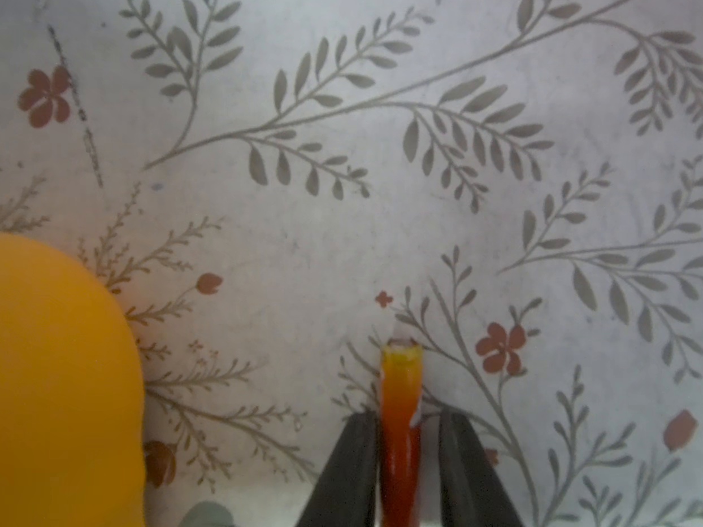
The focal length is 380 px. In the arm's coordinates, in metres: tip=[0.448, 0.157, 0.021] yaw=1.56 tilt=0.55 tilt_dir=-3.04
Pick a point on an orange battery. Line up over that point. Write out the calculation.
Orange battery: pixel (402, 354)
Spot straight below the gripper: (409, 438)
Offset right in the picture ≈ -0.001 m
Offset up in the picture ≈ 0.020 m
Picture right, in the arm's axes = (cos(yaw), sin(yaw)) = (cos(1.56), sin(1.56)) = (0.011, 1.000)
Picture up, in the arm's axes = (-sin(yaw), cos(yaw)) = (-1.000, 0.011)
Move = offset right * picture right + offset up * picture up = -0.001 * (0.011, 1.000) + 0.020 * (-1.000, 0.011) = (-0.020, -0.001) m
Target = tip + move = (0.448, 0.157) + (-0.020, -0.001) = (0.428, 0.156) m
Distance to move = sqrt((-0.020)^2 + (-0.001)^2) = 0.02002 m
Lined up to begin with (within 0.02 m)? 0.02002 >= 0.02, so no
